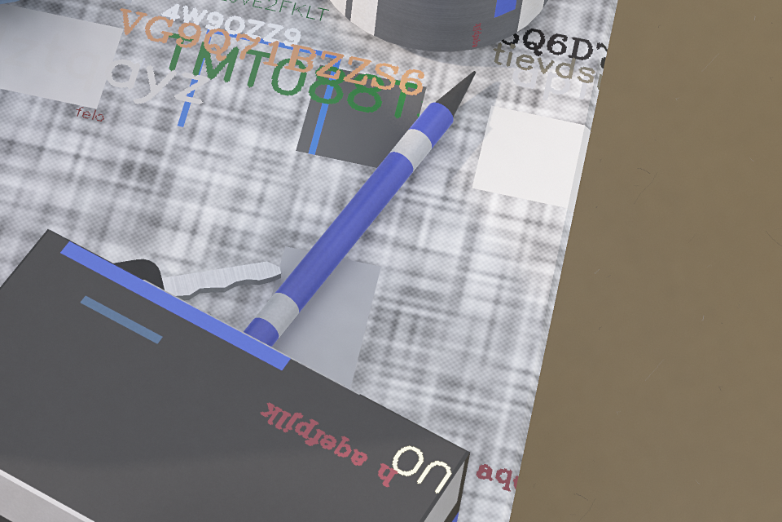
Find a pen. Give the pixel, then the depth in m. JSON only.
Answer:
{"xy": [356, 217], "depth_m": 0.824}

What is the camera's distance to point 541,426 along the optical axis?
60.10 inches

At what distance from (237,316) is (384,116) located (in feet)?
0.271

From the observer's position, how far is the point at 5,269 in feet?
2.674

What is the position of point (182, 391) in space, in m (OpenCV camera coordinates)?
(-0.050, 0.031, 0.701)

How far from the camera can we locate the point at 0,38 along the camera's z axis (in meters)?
0.862

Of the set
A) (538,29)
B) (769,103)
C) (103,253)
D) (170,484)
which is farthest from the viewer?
(769,103)

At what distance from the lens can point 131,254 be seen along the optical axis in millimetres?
821

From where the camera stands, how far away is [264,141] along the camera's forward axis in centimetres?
84.8

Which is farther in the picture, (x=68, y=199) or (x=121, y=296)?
(x=68, y=199)

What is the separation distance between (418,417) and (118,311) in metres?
0.116

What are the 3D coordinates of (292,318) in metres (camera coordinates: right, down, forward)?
(-0.027, 0.016, 0.807)

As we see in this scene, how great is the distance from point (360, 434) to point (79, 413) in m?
0.066

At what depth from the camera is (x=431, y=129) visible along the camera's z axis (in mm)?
844

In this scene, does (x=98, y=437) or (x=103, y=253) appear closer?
(x=98, y=437)

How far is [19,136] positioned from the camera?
2.762 feet

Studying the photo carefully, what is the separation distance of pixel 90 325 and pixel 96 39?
6.88 inches

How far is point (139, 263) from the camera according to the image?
0.816 meters
